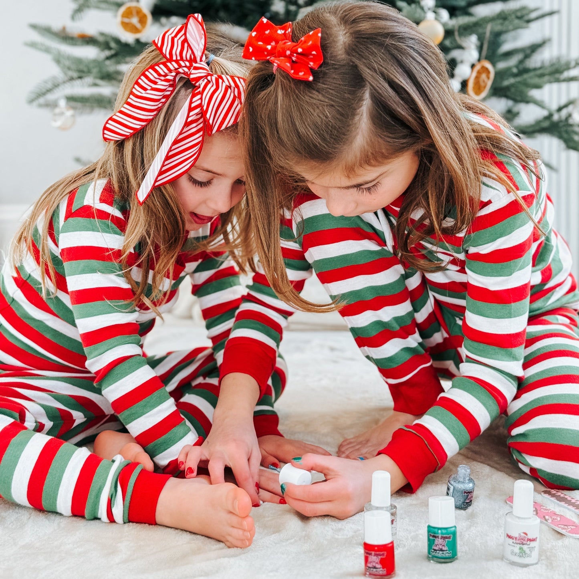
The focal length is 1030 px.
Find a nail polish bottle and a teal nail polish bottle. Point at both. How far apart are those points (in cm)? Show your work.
Nail polish bottle: at (521, 529), depth ≈ 81.0 cm
Teal nail polish bottle: at (442, 530), depth ≈ 81.6 cm
Difference across the image ≈ 6.1 cm
Depth difference = 81.6 − 81.0 = 0.6 cm
Straight-line distance = √(difference across the image² + depth difference²) = √(6.1² + 0.6²) = 6.1 cm
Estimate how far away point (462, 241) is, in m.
1.01
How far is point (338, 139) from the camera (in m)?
0.91
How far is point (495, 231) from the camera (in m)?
0.98
